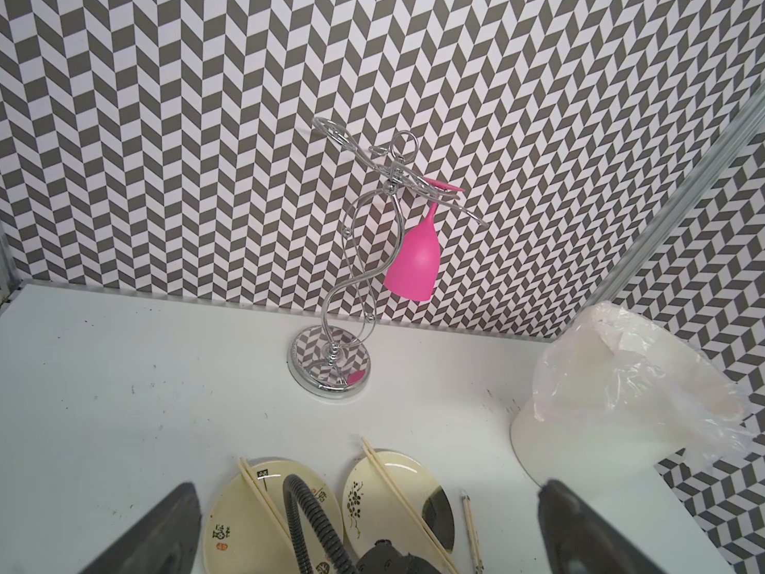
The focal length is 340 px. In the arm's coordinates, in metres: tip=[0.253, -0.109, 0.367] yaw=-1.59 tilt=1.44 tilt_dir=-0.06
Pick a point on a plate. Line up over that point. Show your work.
Plate: at (247, 552)
Spot straight below the gripper: below the image
Offset right in the image ≈ -0.011 m
Offset up in the image ≈ 0.113 m
Image right, in the arm's axes = (cos(yaw), sin(yaw)) = (cos(-1.59), sin(-1.59)) = (-0.019, -1.000)
Image up, in the arm's axes = (-sin(yaw), cos(yaw)) = (1.000, -0.019)
Move = offset right · image right + offset up · image up = -0.011 · (-0.019, -1.000) + 0.113 · (1.000, -0.019) = (0.113, 0.009) m
Goal = tip + move = (0.253, -0.109) + (0.113, 0.009) = (0.366, -0.100) m
Length of the move = √(0.113² + 0.009²) = 0.113 m
Lined up before moving (within 0.02 m)? 0.113 ≥ 0.02, so no
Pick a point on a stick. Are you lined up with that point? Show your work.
Stick: at (371, 455)
Spot straight below the gripper: below the image
Offset right in the image ≈ 0.133 m
Offset up in the image ≈ 0.239 m
Image right, in the arm's axes = (cos(yaw), sin(yaw)) = (cos(-1.59), sin(-1.59)) = (-0.019, -1.000)
Image up, in the arm's axes = (-sin(yaw), cos(yaw)) = (1.000, -0.019)
Move = offset right · image right + offset up · image up = 0.133 · (-0.019, -1.000) + 0.239 · (1.000, -0.019) = (0.236, -0.138) m
Goal = tip + move = (0.253, -0.109) + (0.236, -0.138) = (0.489, -0.247) m
Length of the move = √(0.236² + (-0.138)²) = 0.273 m
Lined up (within 0.02 m)? 0.273 ≥ 0.02, so no
